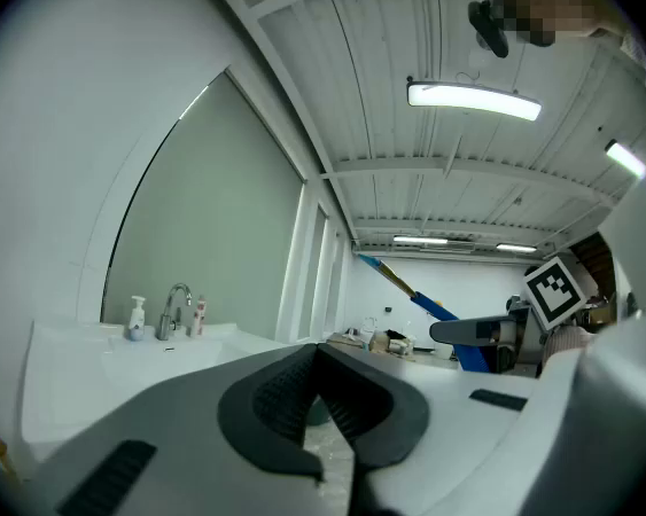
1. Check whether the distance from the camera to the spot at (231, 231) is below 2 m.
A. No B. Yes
B
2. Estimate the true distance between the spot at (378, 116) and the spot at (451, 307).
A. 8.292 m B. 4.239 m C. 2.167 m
B
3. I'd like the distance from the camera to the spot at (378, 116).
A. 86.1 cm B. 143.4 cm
B
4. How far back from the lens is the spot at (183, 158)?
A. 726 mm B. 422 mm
A
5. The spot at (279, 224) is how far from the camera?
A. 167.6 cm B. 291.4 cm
A
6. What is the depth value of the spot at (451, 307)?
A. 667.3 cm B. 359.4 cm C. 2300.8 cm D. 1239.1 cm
B
